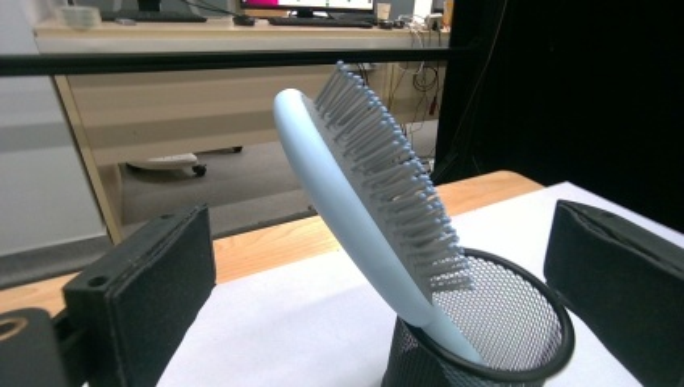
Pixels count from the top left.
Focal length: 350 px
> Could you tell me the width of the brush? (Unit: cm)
3.8
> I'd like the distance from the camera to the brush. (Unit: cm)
12.2
